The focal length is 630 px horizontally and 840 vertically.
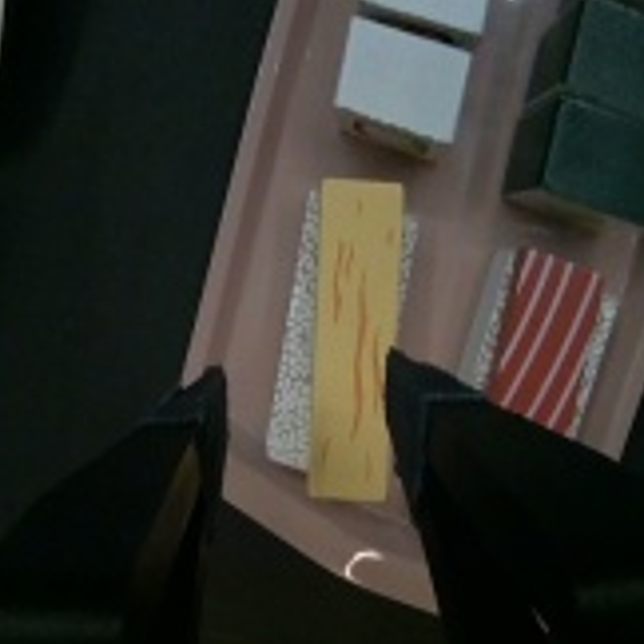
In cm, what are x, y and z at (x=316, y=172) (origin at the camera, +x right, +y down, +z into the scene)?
(-0.2, -4.0, 22.5)

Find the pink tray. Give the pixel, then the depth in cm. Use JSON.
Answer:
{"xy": [276, 268], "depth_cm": 22.8}

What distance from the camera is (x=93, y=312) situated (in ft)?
0.761

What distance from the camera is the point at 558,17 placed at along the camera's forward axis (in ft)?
0.668

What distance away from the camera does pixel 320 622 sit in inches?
9.33

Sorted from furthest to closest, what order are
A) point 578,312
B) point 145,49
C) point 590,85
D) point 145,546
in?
point 145,49, point 578,312, point 590,85, point 145,546

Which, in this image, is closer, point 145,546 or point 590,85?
point 145,546

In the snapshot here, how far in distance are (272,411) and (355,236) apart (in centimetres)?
5.6

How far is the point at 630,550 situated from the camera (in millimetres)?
76

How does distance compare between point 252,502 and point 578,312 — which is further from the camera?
point 252,502

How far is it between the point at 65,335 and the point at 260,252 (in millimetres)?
79

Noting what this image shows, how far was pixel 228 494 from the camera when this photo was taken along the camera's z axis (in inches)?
8.97

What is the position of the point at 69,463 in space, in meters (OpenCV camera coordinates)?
(-0.098, 0.041, 0.236)

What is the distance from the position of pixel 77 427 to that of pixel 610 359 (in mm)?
195

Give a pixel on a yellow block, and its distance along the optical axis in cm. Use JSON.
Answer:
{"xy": [351, 331], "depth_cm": 20.0}

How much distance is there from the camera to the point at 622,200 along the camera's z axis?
0.187 meters

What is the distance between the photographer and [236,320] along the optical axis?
9.04 inches

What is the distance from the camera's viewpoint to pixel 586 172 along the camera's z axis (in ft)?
0.611

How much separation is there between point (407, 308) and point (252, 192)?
0.063m
